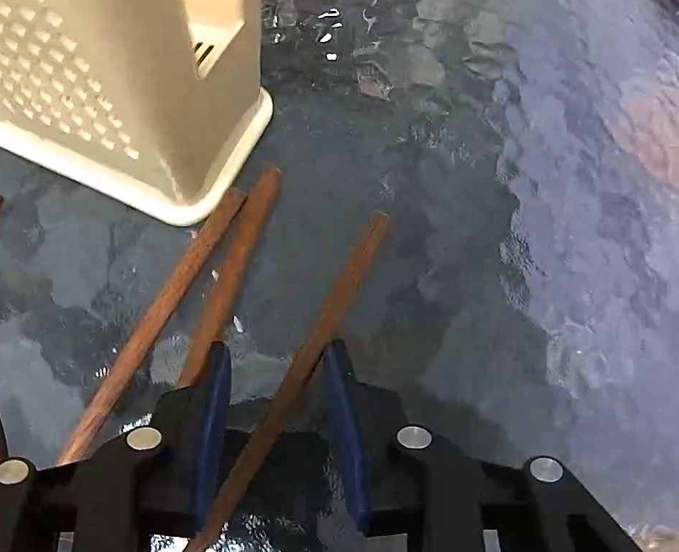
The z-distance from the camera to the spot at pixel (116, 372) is 5 inches.
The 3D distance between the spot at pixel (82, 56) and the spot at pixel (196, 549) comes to 5 inches.
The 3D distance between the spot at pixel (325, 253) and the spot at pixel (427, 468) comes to 3 inches.
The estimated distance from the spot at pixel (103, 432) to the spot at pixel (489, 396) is 5 inches.
